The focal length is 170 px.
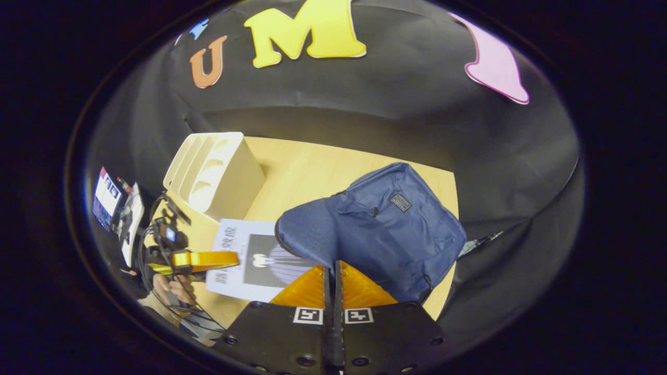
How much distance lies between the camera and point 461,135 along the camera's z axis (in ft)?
0.865

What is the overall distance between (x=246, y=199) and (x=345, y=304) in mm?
420

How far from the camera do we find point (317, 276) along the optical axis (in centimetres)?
11.6

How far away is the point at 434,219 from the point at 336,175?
0.287m

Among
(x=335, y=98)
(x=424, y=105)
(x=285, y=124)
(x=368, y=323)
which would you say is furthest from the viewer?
(x=285, y=124)

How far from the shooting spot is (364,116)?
1.175 feet

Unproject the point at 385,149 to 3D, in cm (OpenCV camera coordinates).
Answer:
(15.3, -16.9, 43.2)

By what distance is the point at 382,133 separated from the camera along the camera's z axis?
381mm

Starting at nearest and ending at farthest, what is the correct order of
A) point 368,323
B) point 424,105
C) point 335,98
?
1. point 368,323
2. point 424,105
3. point 335,98

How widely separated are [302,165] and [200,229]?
41.7 centimetres

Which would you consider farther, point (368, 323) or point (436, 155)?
point (436, 155)

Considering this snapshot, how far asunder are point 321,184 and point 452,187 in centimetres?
36.8

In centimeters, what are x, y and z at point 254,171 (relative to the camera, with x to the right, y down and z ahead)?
(-20.1, -9.7, 42.2)

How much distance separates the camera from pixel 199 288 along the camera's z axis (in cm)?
34.3

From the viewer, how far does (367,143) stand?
1.460ft

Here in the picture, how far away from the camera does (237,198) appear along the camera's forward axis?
1.265 feet

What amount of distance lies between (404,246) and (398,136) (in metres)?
0.289

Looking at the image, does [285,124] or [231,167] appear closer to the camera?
[231,167]

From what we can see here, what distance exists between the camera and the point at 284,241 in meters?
0.164

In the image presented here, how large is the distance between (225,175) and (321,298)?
0.342 m

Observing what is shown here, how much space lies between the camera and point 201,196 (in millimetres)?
338

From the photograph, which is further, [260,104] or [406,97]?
[260,104]

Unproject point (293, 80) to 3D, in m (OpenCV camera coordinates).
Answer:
(-0.092, -0.361, 0.329)
